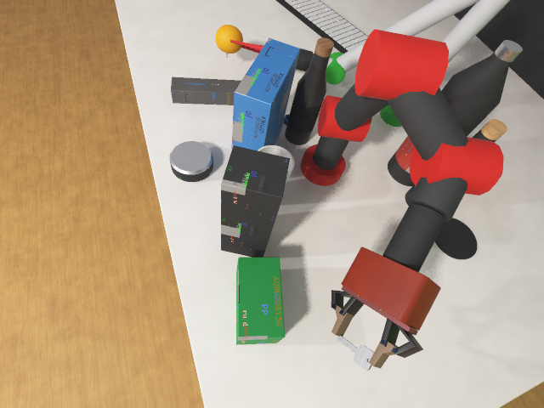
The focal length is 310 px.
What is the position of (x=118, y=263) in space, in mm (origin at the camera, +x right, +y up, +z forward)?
(-591, -227, 1183)

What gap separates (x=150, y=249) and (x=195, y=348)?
842 mm

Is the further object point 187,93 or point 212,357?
point 187,93

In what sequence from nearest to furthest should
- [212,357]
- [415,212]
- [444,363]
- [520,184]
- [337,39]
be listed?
1. [415,212]
2. [212,357]
3. [444,363]
4. [520,184]
5. [337,39]

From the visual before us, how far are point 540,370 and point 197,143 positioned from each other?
29.41 inches

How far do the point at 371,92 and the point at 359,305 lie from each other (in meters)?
0.265

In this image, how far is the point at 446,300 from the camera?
57.1cm

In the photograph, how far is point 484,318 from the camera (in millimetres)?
564

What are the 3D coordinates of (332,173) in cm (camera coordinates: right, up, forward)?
(12.7, 6.3, 64.0)

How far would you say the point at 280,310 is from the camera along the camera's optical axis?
1.462 ft

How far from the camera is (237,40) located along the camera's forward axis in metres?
0.722

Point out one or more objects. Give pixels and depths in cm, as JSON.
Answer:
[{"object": "can", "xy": [191, 161], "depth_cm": 60.5}, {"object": "box", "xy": [263, 96], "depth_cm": 47.4}, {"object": "bottle", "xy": [309, 95], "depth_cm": 59.4}]

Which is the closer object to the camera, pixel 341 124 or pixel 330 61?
pixel 341 124

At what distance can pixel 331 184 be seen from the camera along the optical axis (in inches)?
25.96

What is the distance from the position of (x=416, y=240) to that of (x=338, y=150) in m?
0.273

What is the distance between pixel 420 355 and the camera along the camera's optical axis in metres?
0.514

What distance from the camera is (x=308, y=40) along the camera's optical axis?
937mm

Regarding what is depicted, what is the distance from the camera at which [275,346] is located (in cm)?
49.0
